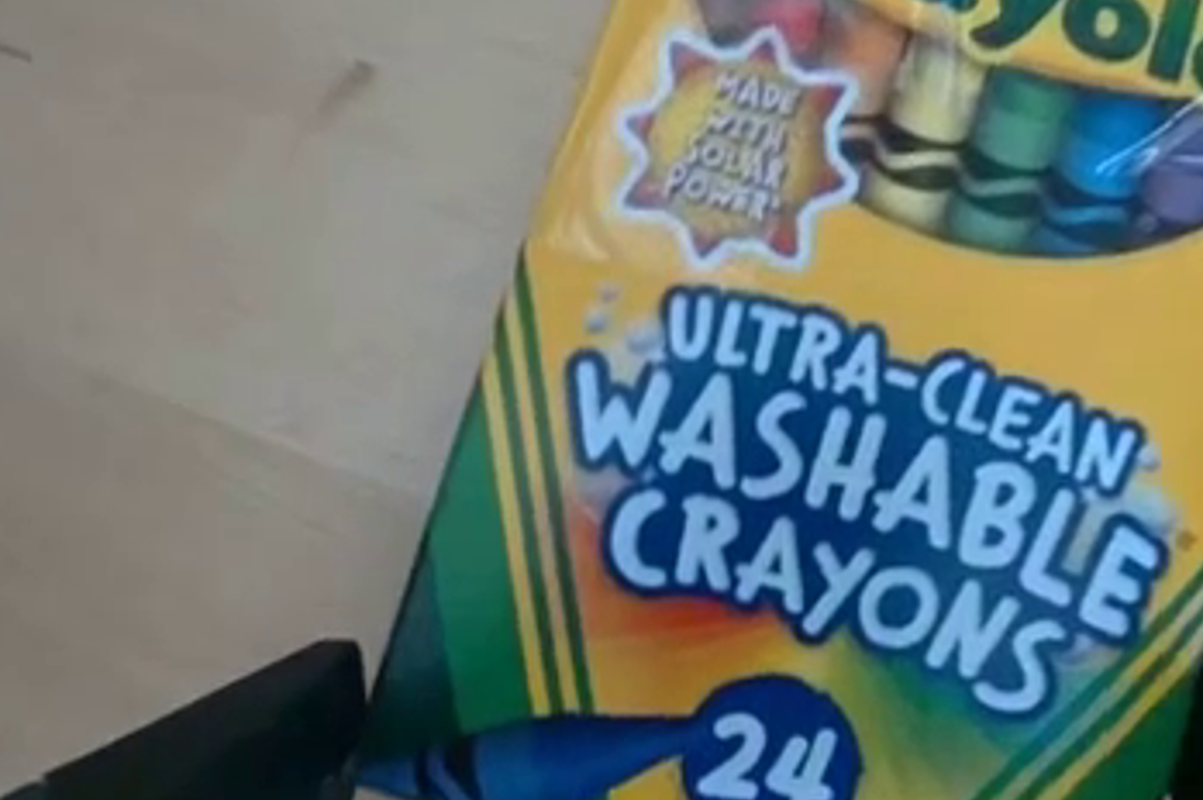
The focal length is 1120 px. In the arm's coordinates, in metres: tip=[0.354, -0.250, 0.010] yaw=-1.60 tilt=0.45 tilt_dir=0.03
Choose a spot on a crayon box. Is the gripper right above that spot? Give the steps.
Crayon box: at (891, 463)
Where the gripper would land: (766, 715)
Offset right in the image ≈ 0.010 m
Offset up in the image ≈ 0.023 m
Image right, in the arm's axes = (cos(yaw), sin(yaw)) = (cos(-1.60), sin(-1.60)) = (-0.029, -1.000)
Image up, in the arm's axes = (-sin(yaw), cos(yaw)) = (1.000, -0.029)
Move = offset right × image right + offset up × image up = 0.010 × (-0.029, -1.000) + 0.023 × (1.000, -0.029) = (0.023, -0.011) m
Goal = tip + move = (0.354, -0.250) + (0.023, -0.011) = (0.377, -0.261) m
Distance to move = √(0.023² + (-0.011)²) = 0.025 m
Lined up (within 0.02 m)? 0.025 ≥ 0.02, so no
